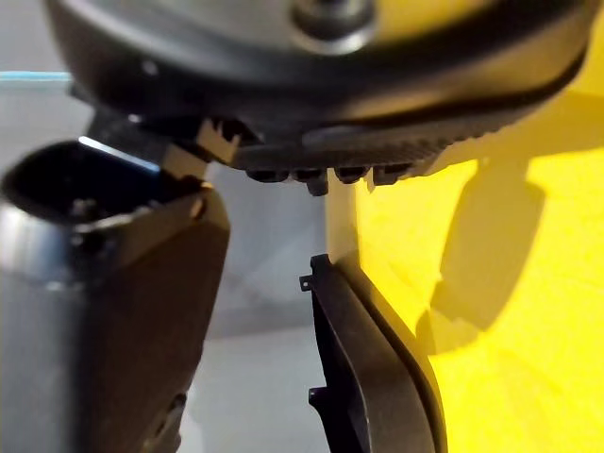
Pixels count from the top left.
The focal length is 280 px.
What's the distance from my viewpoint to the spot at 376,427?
That's 13.3 centimetres.
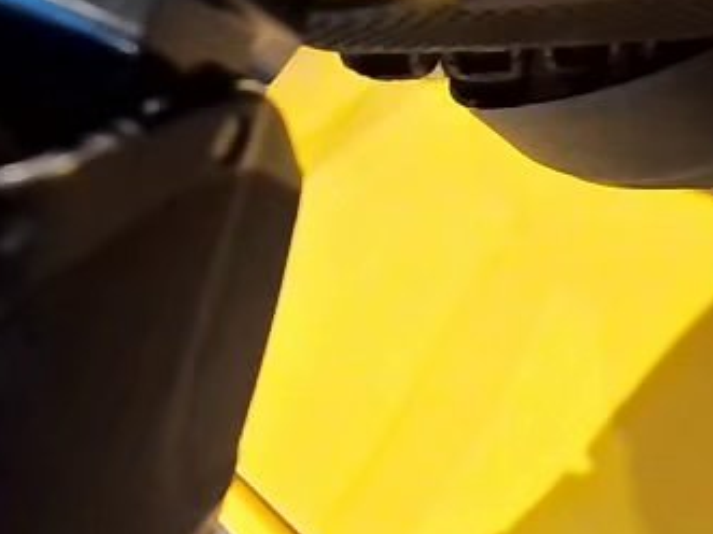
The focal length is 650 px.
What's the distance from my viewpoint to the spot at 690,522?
That's 13.5 centimetres.
